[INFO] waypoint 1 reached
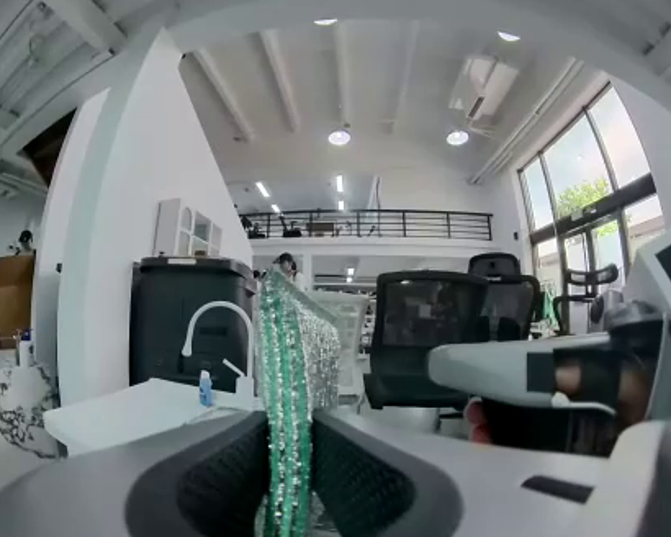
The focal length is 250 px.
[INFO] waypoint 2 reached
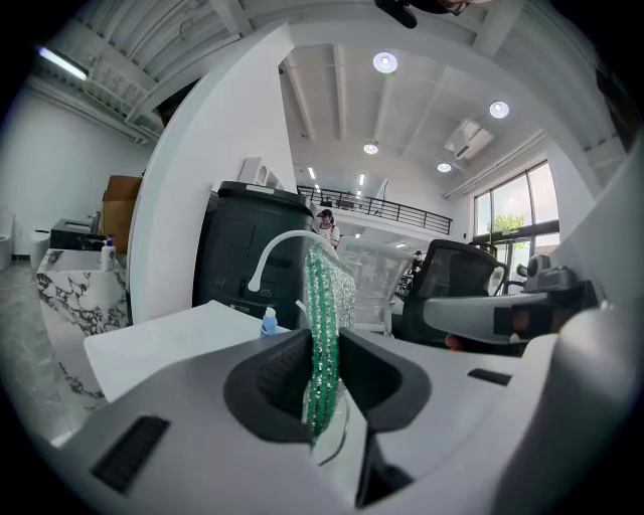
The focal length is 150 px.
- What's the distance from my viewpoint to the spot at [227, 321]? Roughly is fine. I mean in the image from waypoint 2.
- About 0.5 metres from the camera.
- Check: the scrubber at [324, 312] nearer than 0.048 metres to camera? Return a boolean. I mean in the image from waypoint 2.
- False
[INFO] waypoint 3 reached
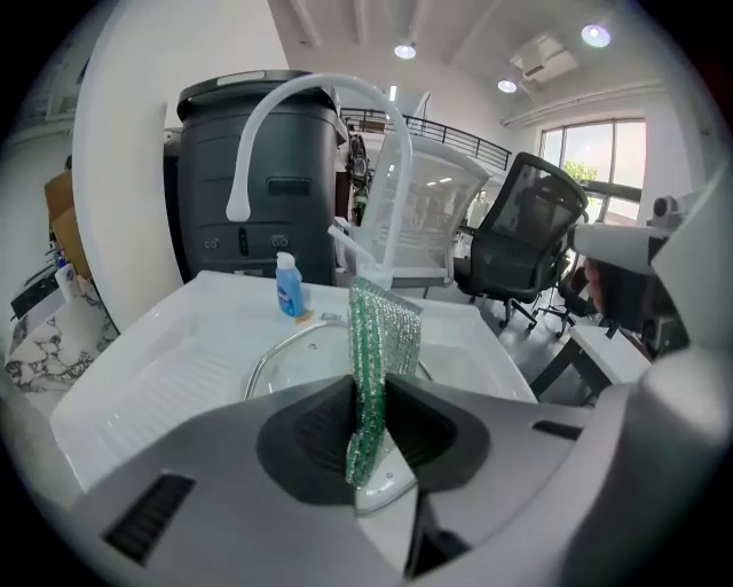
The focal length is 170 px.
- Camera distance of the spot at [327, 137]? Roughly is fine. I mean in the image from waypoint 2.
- I'd say 4.8 metres.
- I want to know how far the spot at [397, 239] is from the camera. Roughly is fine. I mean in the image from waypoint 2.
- I'd estimate 5.7 metres.
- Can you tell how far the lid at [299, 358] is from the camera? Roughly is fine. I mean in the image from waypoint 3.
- The camera is 0.3 metres from the lid at [299, 358].
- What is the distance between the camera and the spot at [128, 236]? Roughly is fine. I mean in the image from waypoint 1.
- I'd estimate 0.9 metres.
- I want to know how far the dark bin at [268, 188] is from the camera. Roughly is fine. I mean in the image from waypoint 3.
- Maybe 0.4 metres.
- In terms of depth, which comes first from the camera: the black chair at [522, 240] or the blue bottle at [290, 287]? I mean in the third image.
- Going with the blue bottle.
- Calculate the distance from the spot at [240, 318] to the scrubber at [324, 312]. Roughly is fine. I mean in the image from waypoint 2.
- Around 0.5 metres, point to point.
